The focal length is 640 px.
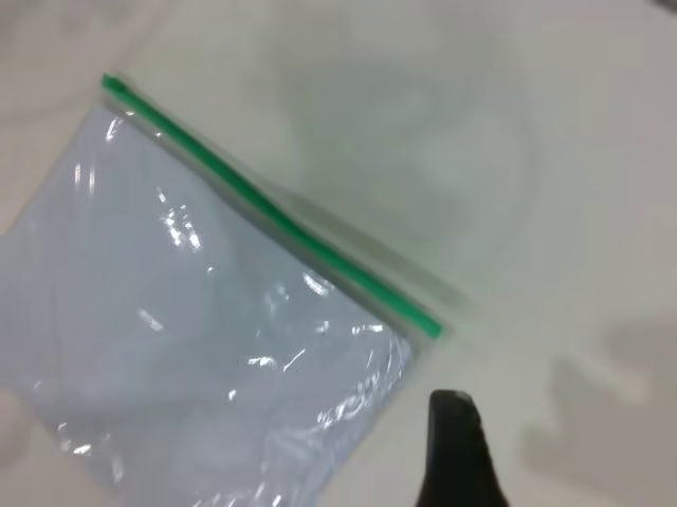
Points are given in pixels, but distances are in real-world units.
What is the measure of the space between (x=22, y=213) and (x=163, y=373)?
0.595 ft

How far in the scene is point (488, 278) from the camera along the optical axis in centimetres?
39.0

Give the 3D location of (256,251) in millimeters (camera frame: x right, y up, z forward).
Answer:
(-53, 5, 441)

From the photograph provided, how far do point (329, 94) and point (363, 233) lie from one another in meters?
0.099

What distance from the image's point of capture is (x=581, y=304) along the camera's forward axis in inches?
14.63

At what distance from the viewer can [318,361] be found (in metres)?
0.419

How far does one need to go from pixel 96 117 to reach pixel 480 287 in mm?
320

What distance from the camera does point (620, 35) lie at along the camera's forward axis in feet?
1.246

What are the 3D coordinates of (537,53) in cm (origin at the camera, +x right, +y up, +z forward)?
(12.4, 12.5, 39.4)

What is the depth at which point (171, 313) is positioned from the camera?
0.458 metres

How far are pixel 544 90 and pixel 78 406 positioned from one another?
38.7cm

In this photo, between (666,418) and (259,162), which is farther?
(259,162)

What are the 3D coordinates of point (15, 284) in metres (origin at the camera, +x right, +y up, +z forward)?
(-0.248, -0.020, 0.508)

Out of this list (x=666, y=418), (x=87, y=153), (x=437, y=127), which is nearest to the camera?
(x=666, y=418)

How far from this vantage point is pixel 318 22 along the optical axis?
1.462 feet

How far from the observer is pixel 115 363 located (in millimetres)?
469

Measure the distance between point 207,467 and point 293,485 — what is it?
6.3cm

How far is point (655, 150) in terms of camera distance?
36.7 cm

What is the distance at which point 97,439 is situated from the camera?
46.7cm

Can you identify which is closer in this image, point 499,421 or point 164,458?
point 499,421

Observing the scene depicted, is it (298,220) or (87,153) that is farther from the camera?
(87,153)

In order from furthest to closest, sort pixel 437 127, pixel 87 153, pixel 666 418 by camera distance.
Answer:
pixel 87 153, pixel 437 127, pixel 666 418

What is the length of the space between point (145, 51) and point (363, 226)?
8.84 inches
